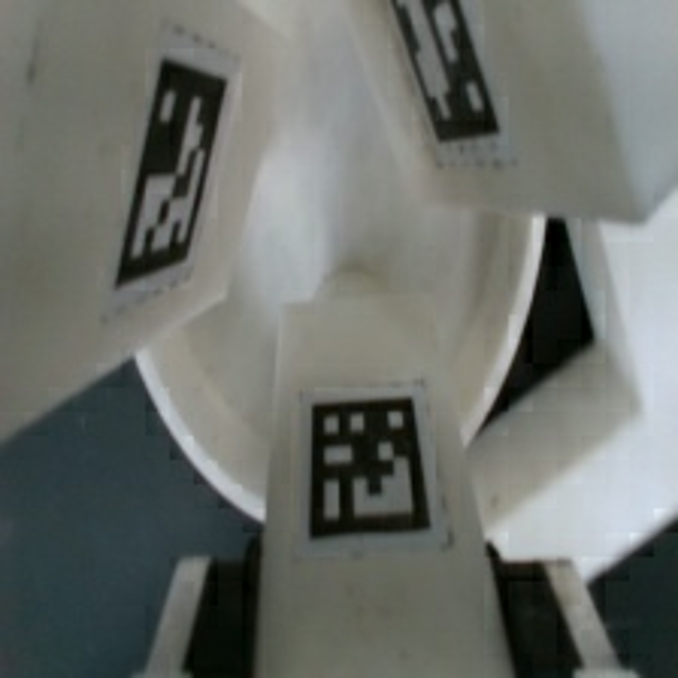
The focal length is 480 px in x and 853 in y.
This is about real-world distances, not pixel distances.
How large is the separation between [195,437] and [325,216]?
0.162ft

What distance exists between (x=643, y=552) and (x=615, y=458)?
53 mm

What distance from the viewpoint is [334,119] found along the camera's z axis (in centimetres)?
13.0

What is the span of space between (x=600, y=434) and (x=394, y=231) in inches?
2.37

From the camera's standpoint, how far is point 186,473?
0.528 feet

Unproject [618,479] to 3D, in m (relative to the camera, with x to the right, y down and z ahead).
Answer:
(0.069, 0.021, 0.120)

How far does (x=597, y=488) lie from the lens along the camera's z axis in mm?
121

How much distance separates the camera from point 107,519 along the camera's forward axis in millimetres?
166

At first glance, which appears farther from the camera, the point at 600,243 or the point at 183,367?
the point at 183,367

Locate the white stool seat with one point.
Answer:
[304, 289]

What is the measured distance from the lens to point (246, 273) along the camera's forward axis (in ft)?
0.460

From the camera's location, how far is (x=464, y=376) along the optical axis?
0.131 meters

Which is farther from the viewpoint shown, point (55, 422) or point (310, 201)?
point (55, 422)

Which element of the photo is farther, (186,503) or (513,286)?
(186,503)

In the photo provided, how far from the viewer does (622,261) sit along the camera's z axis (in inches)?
4.33

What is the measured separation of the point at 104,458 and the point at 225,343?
2.15 inches

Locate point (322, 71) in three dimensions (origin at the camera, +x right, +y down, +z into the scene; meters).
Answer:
(-0.006, -0.040, 0.129)

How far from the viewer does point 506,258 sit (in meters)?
0.124
